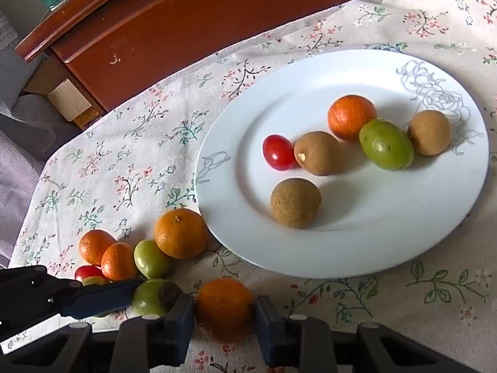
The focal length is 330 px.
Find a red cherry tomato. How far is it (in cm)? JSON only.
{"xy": [277, 149], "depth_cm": 20.7}
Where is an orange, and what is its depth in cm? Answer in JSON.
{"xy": [351, 111], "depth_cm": 18.4}
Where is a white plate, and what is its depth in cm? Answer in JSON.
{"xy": [376, 219], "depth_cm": 16.7}
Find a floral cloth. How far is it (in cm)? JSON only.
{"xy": [494, 298], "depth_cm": 11.5}
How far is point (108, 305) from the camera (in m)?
0.19
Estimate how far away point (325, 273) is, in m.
0.16
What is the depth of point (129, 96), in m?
0.39
